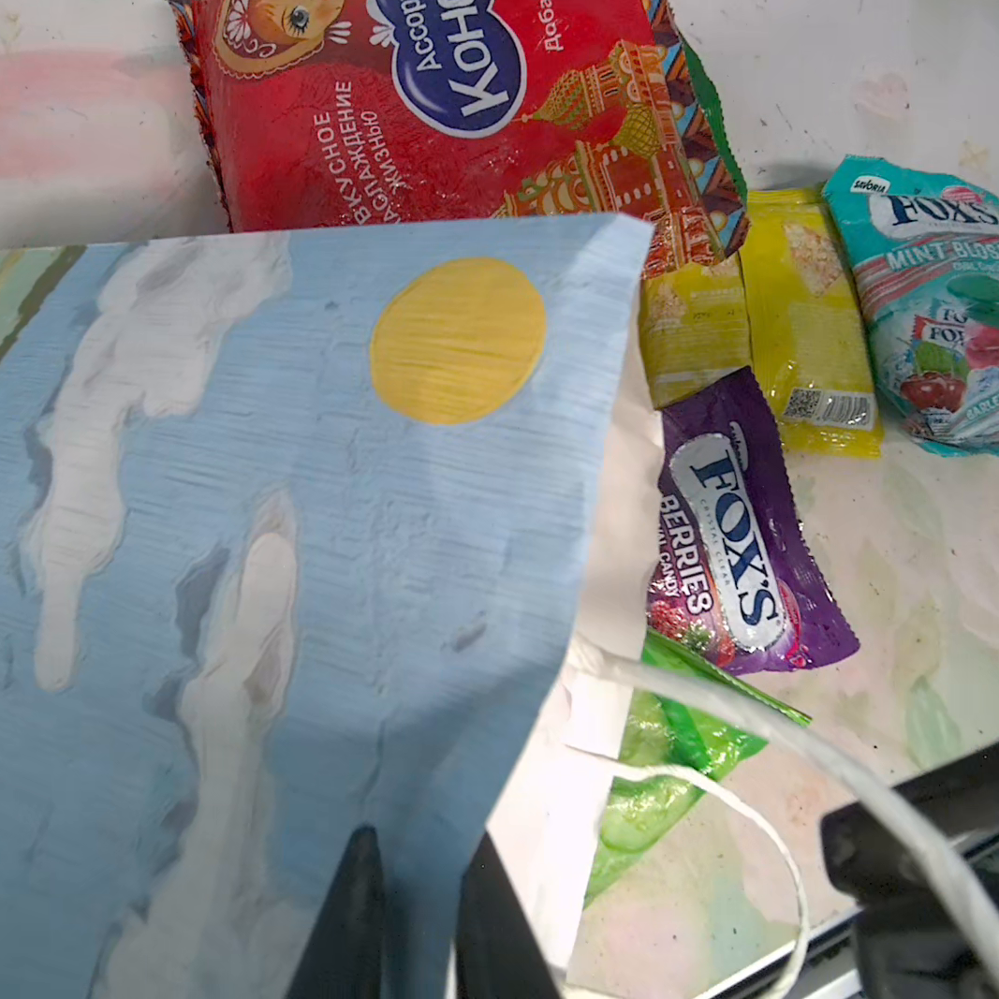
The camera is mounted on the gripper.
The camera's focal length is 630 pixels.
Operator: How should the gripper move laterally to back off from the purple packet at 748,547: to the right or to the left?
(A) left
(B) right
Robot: (A)
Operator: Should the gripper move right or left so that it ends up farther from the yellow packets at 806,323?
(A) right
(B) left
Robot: (B)
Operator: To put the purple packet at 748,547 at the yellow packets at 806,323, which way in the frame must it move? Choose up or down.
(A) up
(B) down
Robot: (A)
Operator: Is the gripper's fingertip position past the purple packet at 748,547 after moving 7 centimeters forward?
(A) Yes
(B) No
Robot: (B)
